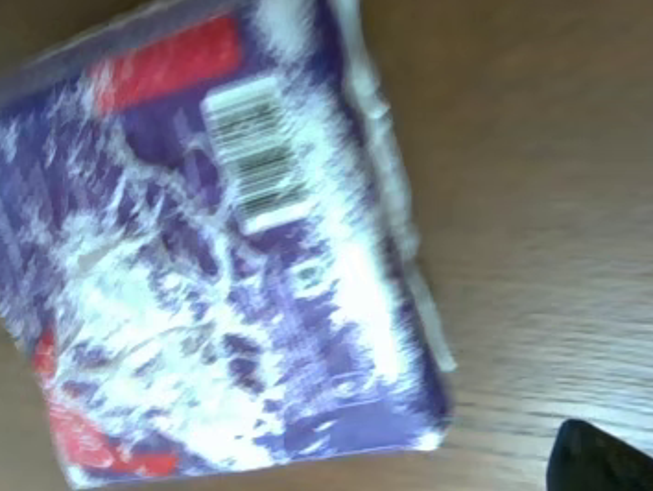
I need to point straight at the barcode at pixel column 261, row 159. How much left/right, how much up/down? Right by 0.2 centimetres and up by 3.0 centimetres.
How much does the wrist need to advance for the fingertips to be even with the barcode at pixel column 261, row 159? 5.7 centimetres.
